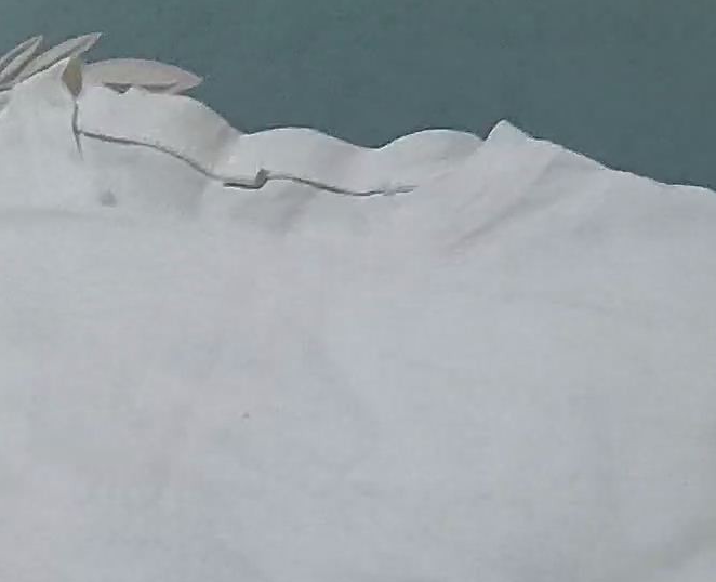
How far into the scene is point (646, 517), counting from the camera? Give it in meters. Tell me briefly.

Looks like 0.173 m.

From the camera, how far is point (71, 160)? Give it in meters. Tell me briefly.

The camera is 0.270 m from point (71, 160).

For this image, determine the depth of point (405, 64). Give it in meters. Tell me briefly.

It's about 0.308 m away.

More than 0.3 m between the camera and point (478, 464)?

No

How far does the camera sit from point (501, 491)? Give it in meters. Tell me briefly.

0.180 m from the camera.

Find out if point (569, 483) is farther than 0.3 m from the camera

No

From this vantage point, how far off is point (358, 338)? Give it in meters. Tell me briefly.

Roughly 0.213 m.

